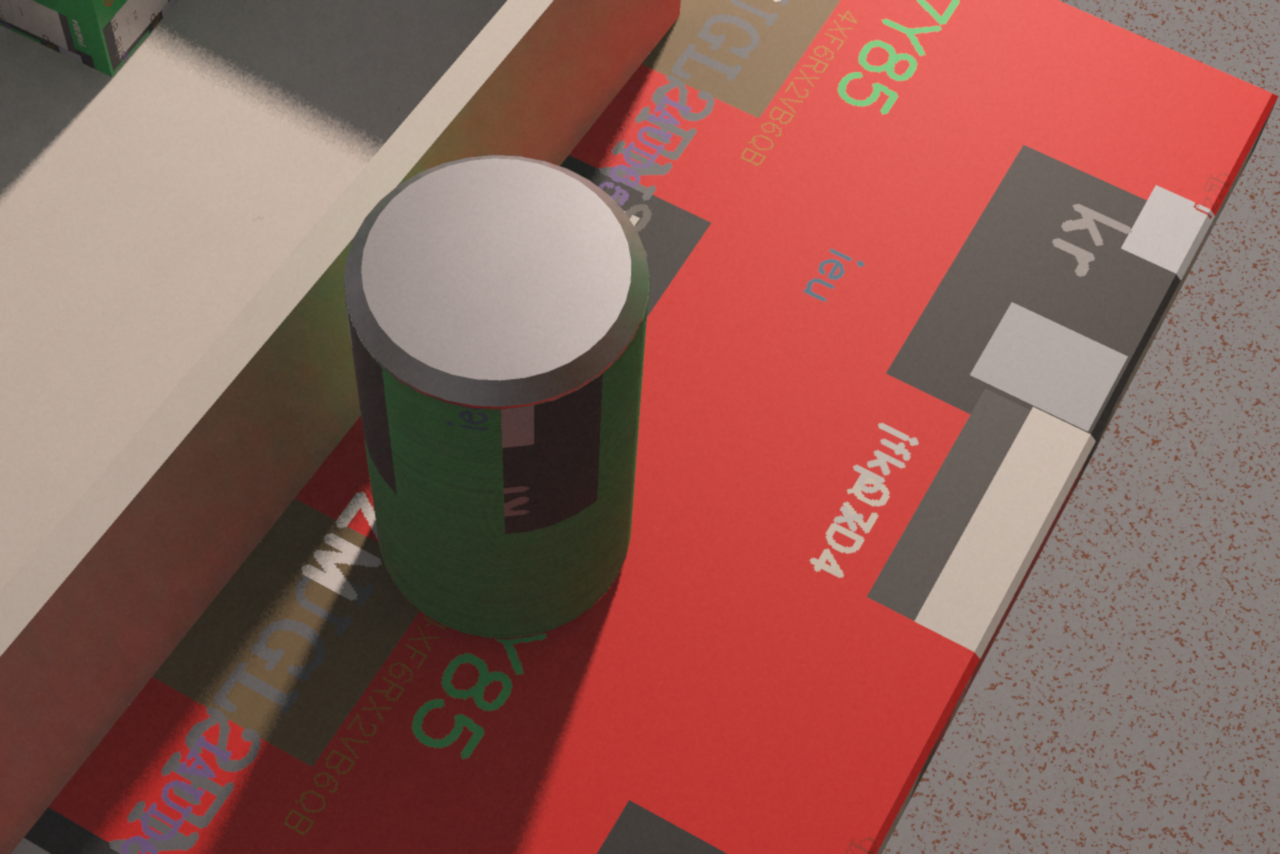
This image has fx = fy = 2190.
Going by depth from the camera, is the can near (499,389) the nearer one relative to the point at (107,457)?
yes

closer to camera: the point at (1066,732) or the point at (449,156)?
Closer: the point at (449,156)

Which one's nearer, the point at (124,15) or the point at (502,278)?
Closer: the point at (502,278)

